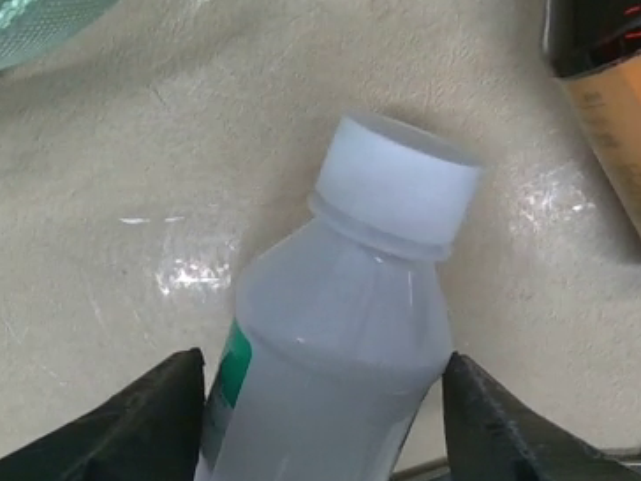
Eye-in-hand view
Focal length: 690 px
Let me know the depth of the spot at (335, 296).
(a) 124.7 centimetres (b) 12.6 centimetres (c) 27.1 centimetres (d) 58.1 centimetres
b
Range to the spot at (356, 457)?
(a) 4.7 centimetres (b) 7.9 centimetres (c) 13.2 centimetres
c
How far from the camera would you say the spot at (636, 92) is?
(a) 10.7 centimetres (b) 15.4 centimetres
a
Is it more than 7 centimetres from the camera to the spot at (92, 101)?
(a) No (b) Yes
b
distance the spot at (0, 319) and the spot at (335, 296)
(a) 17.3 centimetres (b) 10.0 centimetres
b
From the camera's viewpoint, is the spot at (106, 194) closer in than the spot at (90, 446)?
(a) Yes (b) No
b
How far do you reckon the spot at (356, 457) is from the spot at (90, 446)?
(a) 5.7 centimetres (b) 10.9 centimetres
a
